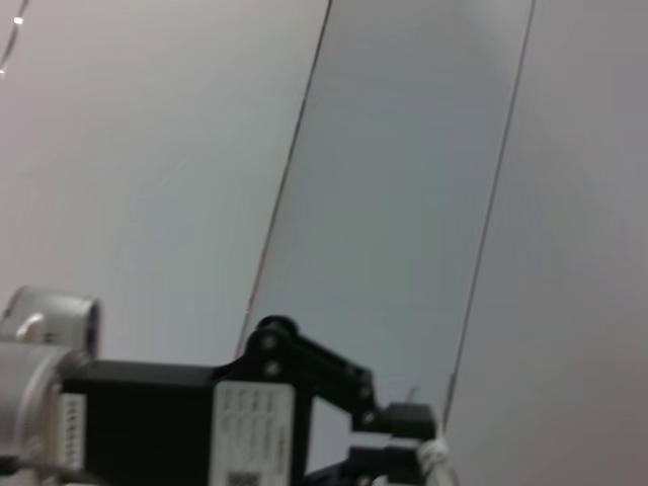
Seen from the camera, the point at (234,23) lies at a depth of 0.893 metres.
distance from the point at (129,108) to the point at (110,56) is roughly 0.067 metres
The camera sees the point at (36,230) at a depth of 0.742 metres.
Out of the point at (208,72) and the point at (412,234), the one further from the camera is the point at (208,72).
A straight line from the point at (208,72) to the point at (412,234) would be 0.389 metres long.
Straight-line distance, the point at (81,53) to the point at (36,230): 0.225 metres.
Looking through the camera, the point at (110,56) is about 0.786 metres away.
